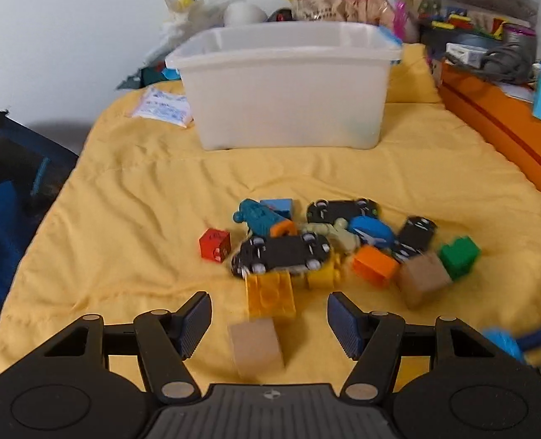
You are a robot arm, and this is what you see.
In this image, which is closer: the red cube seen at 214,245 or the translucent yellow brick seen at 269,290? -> The translucent yellow brick
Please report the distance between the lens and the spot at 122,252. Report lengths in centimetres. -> Roughly 27.0 centimetres
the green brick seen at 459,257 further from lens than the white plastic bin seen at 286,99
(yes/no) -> No
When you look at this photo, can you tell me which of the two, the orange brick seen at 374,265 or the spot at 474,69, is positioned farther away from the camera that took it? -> The spot at 474,69
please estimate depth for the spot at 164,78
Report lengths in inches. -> Roughly 22.1 inches
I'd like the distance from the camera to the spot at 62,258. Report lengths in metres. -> Roughly 0.270 metres
